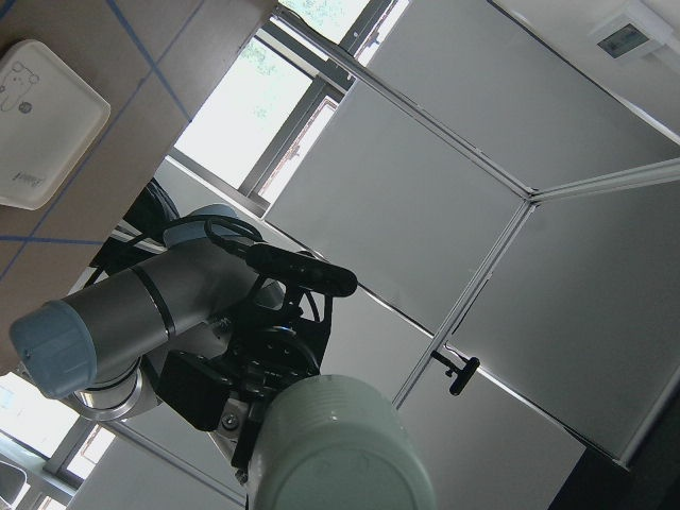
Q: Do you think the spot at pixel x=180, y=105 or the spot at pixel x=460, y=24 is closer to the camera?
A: spot at pixel x=180, y=105
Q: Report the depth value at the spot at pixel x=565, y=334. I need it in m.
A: 2.95
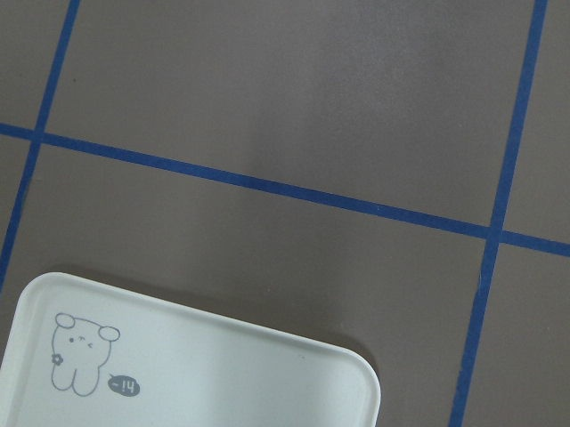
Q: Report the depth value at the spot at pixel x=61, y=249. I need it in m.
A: 0.36
